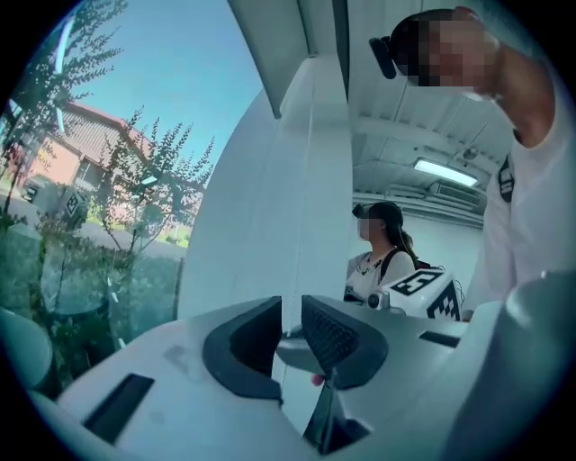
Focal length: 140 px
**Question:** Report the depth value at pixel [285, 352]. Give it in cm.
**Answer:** About 9.8 centimeters.

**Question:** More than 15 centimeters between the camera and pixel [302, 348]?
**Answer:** nope

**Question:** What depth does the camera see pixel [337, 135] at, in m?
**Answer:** About 0.282 meters.

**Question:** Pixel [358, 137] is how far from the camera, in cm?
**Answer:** It's roughly 133.4 centimeters from the lens.

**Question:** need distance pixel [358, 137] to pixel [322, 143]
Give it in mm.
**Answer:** My estimate is 1583 millimeters.

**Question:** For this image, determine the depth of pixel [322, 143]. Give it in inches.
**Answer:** Depth: 11.2 inches.

